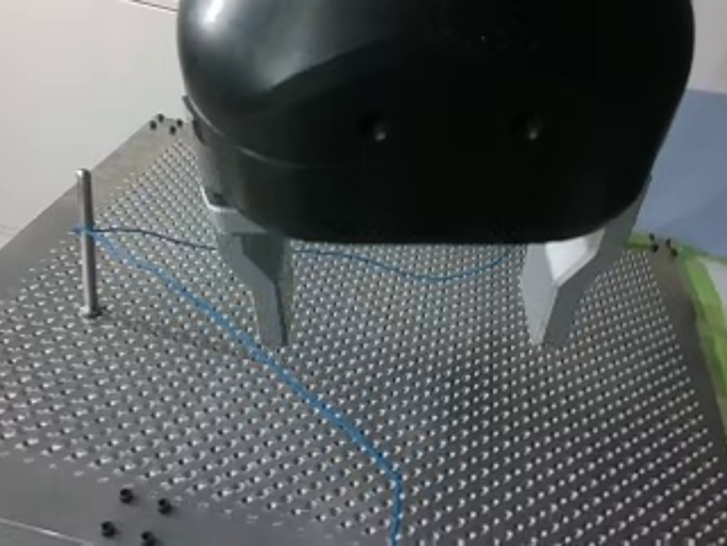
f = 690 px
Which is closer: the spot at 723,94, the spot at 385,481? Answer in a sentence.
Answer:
It looks like the spot at 385,481 is nearer.
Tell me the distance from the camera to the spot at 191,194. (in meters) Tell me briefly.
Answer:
0.911 meters.
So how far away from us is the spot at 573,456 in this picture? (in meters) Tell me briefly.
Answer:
0.646 meters, roughly.
